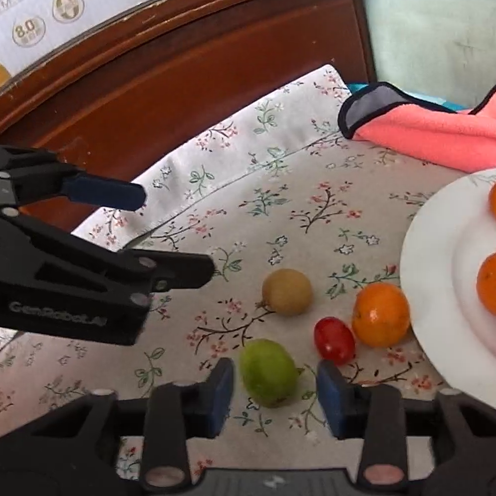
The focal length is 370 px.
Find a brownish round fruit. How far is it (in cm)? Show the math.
Pixel: (287, 291)
Endpoints: (261, 292), (313, 292)
Apparent size = 313 − 261 = 52 px
Actual size ≈ 2.9 cm
Distance = focal length × actual size / apparent size = 370 × 2.9 / 52 = 20.6 cm
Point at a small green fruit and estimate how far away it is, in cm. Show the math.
Pixel: (269, 372)
Endpoints: (244, 386), (290, 356)
Apparent size = √((290 − 244)² + (386 − 356)²) = 55 px
Actual size ≈ 2.2 cm
Distance = focal length × actual size / apparent size = 370 × 2.2 / 55 = 14.8 cm
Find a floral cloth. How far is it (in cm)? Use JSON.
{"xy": [239, 204], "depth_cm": 30.2}
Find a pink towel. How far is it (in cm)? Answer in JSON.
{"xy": [468, 134], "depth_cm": 25.0}
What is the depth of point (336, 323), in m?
0.188
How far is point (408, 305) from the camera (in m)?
0.172
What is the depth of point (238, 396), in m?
0.192
